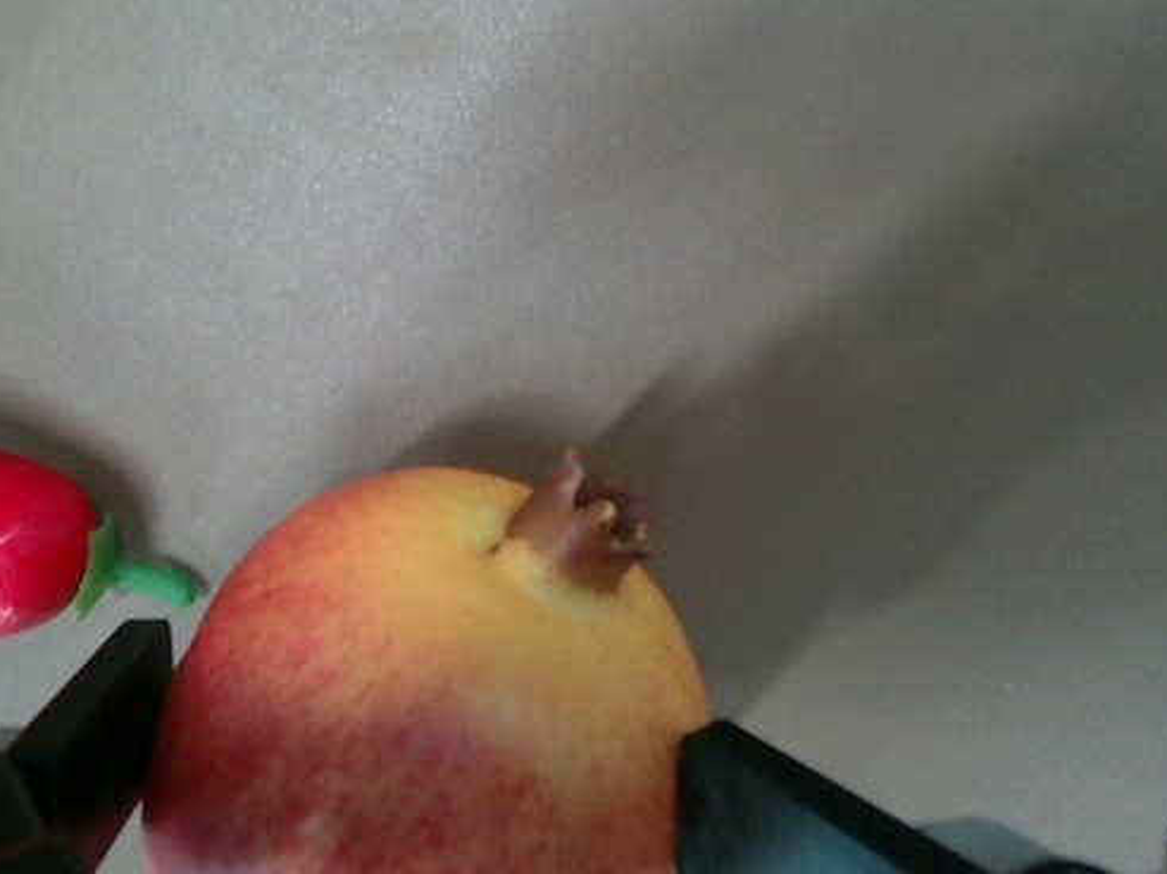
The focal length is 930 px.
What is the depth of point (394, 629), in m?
0.118
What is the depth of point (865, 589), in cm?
16.2
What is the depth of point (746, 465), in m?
0.161
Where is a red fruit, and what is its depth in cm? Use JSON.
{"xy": [429, 684], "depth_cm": 11.4}
